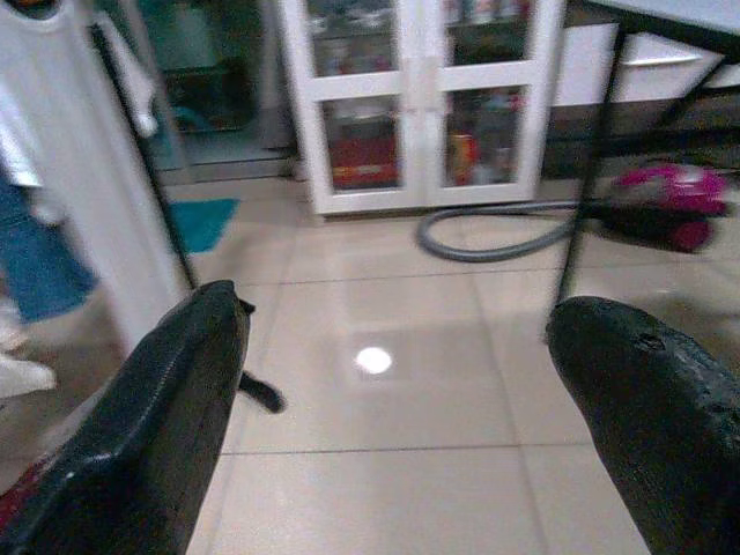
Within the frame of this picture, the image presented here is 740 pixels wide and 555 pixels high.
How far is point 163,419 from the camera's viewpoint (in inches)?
2.43

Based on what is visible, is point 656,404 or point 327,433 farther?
point 327,433

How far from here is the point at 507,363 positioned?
0.997 metres

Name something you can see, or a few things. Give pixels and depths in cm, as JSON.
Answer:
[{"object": "white cabinet", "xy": [423, 103], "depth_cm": 128.9}]

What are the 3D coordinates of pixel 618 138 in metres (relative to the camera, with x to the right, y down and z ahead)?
(0.425, -0.232, 0.804)

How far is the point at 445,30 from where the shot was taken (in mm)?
1176

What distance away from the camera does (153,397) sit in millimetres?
62

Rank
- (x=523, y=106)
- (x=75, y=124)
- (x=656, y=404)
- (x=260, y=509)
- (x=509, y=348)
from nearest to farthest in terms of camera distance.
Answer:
(x=656, y=404), (x=75, y=124), (x=260, y=509), (x=509, y=348), (x=523, y=106)

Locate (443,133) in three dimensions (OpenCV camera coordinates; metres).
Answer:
(0.204, -0.397, 1.334)

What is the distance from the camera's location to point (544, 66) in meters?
1.202

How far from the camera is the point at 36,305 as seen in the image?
0.553 meters

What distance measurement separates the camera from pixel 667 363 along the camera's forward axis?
6.9 cm

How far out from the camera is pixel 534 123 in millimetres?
1290

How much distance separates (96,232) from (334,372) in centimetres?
55.3

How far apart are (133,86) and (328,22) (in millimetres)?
549

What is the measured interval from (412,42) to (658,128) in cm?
65.9

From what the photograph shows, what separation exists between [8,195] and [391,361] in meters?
0.739

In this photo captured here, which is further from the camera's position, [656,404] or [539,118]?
[539,118]
